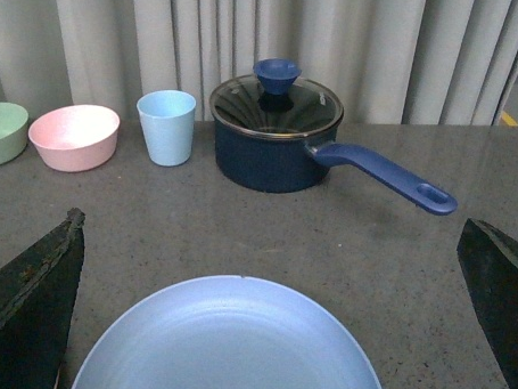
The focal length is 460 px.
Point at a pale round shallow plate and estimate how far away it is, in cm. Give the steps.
Pixel: (211, 335)
Opposite edges: (101, 337), (352, 337)
Apparent span = 352 - 101 = 251 px
Physical span ≈ 19.7 cm
Distance = focal length · physical span / apparent span = 460 · 19.7 / 251 = 36.1 cm
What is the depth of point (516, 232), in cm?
50.7
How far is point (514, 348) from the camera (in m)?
0.083
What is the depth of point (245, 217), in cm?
52.2
